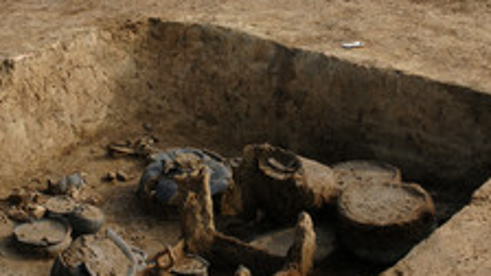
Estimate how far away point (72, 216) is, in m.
4.680
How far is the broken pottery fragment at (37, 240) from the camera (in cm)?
455.5
